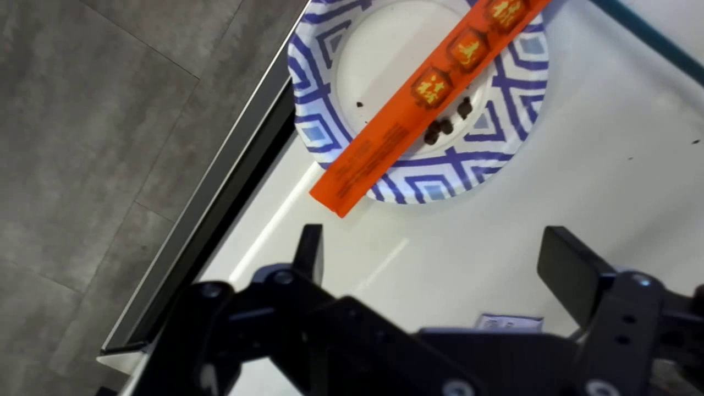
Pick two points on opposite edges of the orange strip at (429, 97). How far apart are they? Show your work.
Physical span ≈ 2.7 cm
Edge pixels: (409, 77), (442, 109)
Apparent span = sqrt((442 - 409)^2 + (109 - 77)^2) = 46 px
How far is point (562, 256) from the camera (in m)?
0.143
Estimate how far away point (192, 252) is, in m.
0.395
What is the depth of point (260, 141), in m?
0.335
